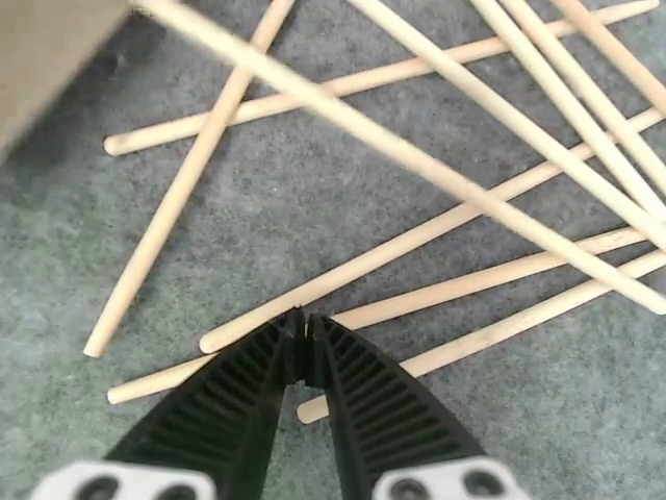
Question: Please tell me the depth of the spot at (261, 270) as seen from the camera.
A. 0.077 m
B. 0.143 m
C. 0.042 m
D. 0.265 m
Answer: B

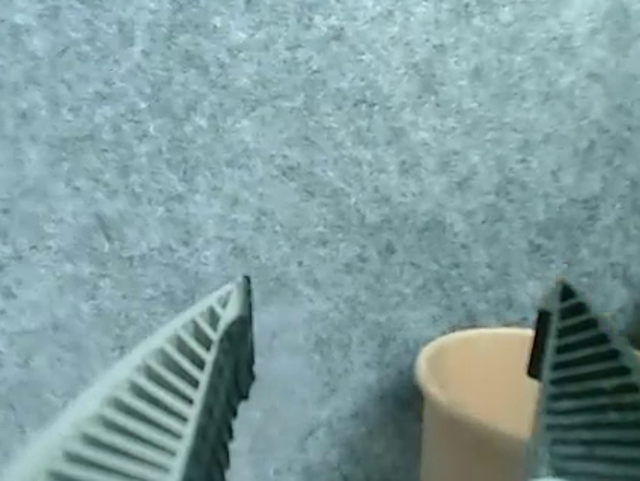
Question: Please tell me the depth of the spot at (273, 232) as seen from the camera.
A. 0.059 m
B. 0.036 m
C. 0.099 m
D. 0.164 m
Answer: D

